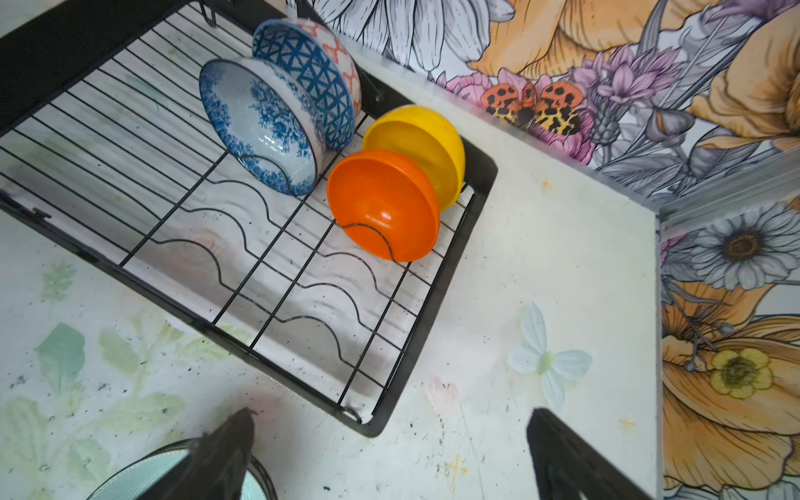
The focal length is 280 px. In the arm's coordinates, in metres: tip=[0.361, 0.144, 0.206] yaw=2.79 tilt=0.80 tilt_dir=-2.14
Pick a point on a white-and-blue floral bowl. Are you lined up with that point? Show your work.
White-and-blue floral bowl: pixel (265, 117)
Where the gripper would land if it went straight down: (346, 382)
Gap right in the image ≈ -0.096 m
Gap up in the image ≈ 0.242 m
Image right, in the arm's axes = (cos(yaw), sin(yaw)) = (cos(2.79), sin(2.79)) = (-0.939, 0.344)
Image up, in the arm's axes = (-sin(yaw), cos(yaw)) = (-0.344, -0.939)
Move = gap right × image right + gap up × image up = -0.096 × (-0.939, 0.344) + 0.242 × (-0.344, -0.939) = (0.007, -0.260) m
Goal = tip + move = (0.361, 0.144) + (0.007, -0.260) = (0.368, -0.116) m
Length of the move = √(0.007² + (-0.260)²) = 0.260 m
Lined up (within 0.02 m)? 0.260 ≥ 0.02, so no
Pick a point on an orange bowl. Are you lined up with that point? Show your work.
Orange bowl: pixel (381, 196)
Where the gripper would land if it went straight down: (346, 382)
Gap right in the image ≈ 0.024 m
Gap up in the image ≈ 0.163 m
Image right, in the arm's axes = (cos(yaw), sin(yaw)) = (cos(2.79), sin(2.79)) = (-0.939, 0.344)
Image up, in the arm's axes = (-sin(yaw), cos(yaw)) = (-0.344, -0.939)
Move = gap right × image right + gap up × image up = 0.024 × (-0.939, 0.344) + 0.163 × (-0.344, -0.939) = (-0.079, -0.145) m
Goal = tip + move = (0.361, 0.144) + (-0.079, -0.145) = (0.282, -0.001) m
Length of the move = √((-0.079)² + (-0.145)²) = 0.165 m
Lined up (within 0.02 m)? 0.165 ≥ 0.02, so no
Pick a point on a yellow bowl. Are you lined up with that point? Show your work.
Yellow bowl: pixel (412, 131)
Where the gripper would land if it went straight down: (346, 382)
Gap right in the image ≈ 0.047 m
Gap up in the image ≈ 0.212 m
Image right, in the arm's axes = (cos(yaw), sin(yaw)) = (cos(2.79), sin(2.79)) = (-0.939, 0.344)
Image up, in the arm's axes = (-sin(yaw), cos(yaw)) = (-0.344, -0.939)
Move = gap right × image right + gap up × image up = 0.047 × (-0.939, 0.344) + 0.212 × (-0.344, -0.939) = (-0.117, -0.183) m
Goal = tip + move = (0.361, 0.144) + (-0.117, -0.183) = (0.244, -0.039) m
Length of the move = √((-0.117)² + (-0.183)²) = 0.217 m
Lined up (within 0.02 m)? 0.217 ≥ 0.02, so no
